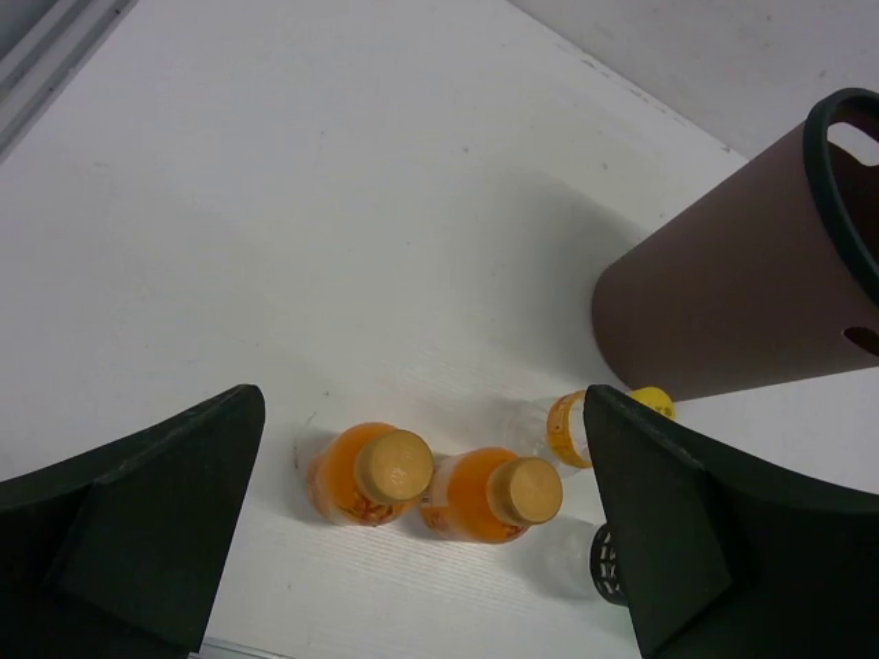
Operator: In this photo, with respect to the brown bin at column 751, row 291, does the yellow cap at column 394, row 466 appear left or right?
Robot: left
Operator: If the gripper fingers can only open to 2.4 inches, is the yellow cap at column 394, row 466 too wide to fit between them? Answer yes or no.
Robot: No.
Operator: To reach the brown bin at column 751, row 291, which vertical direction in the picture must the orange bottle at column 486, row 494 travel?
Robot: up
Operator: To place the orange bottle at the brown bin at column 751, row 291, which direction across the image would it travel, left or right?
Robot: right
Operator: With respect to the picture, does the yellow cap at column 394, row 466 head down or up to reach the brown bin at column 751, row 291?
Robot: up
